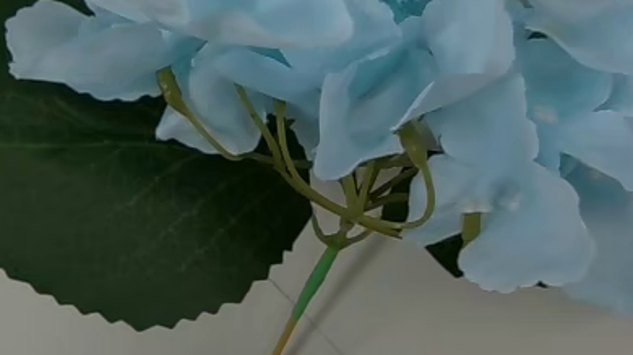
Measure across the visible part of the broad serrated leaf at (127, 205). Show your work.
True size ≈ 4.5 cm
Opposite edges: (89, 312), (153, 137)
Size in the image = √((153 - 89)² + (312 - 137)²) = 186 px
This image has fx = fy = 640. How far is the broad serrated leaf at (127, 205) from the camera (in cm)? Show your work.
Depth = focal length · true size / size in the image = 640 · 4.5 / 186 = 15.5 cm
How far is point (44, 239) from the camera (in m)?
0.146
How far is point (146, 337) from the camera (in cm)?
26.5
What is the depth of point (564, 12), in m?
0.127
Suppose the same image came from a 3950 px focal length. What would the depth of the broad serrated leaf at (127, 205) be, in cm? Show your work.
Depth = focal length · true size / size in the image = 3950 · 4.5 / 186 = 95.6 cm
